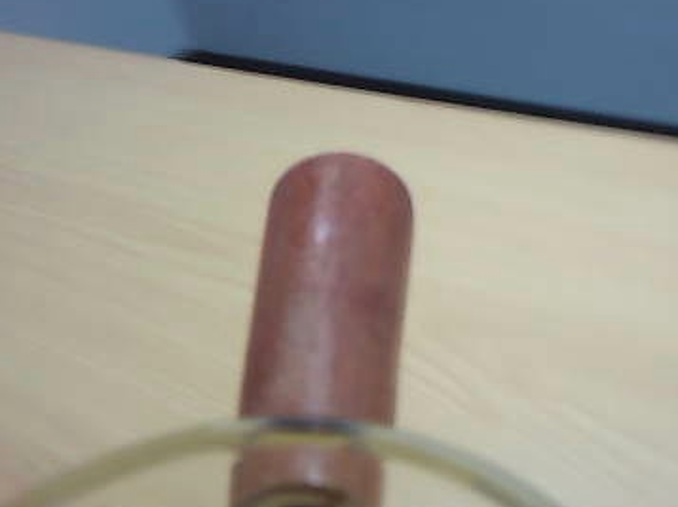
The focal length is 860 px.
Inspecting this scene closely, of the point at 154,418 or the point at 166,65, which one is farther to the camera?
the point at 166,65

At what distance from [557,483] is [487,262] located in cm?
14.4

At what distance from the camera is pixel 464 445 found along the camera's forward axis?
14.06 inches

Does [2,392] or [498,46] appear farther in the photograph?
[498,46]

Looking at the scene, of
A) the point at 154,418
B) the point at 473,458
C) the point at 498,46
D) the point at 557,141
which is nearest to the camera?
the point at 473,458

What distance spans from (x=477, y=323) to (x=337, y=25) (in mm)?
1858

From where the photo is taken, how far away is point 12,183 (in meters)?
0.640

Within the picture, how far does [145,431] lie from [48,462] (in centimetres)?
4.5

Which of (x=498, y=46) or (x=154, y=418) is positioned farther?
(x=498, y=46)

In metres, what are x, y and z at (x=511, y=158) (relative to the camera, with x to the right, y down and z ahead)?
(0.105, -0.058, 0.518)

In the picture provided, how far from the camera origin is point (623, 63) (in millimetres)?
1621

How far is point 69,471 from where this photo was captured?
0.377 meters

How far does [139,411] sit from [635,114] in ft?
4.790

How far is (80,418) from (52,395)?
28mm

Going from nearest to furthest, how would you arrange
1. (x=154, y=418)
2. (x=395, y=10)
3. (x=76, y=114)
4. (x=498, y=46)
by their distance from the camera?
(x=154, y=418), (x=76, y=114), (x=498, y=46), (x=395, y=10)

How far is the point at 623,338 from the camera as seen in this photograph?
0.381 metres

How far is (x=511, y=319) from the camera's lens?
408 mm

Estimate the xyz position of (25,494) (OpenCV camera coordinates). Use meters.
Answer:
(-0.136, 0.105, 0.390)

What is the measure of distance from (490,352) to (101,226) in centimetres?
28.3

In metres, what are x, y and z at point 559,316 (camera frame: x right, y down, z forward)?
(0.105, 0.030, 0.403)

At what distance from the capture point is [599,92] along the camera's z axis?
1701 millimetres

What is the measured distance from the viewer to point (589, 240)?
0.441 m

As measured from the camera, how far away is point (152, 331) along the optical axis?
46.7 cm
